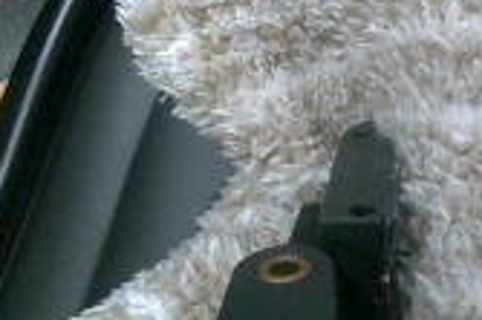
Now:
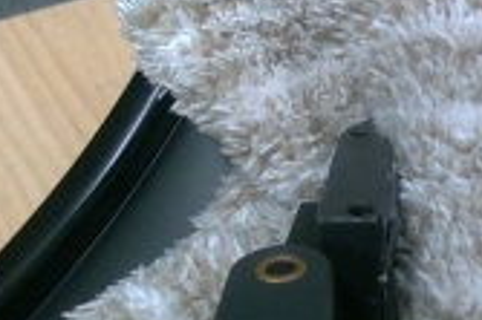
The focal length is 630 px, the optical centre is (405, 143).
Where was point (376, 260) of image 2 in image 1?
on the gripper
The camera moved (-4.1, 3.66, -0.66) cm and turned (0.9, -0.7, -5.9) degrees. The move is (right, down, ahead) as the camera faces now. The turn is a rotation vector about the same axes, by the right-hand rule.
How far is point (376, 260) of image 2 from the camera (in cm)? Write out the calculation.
Match in image 1: it moves with the camera, so can't triangulate
Depth by eye: about 7.8 cm
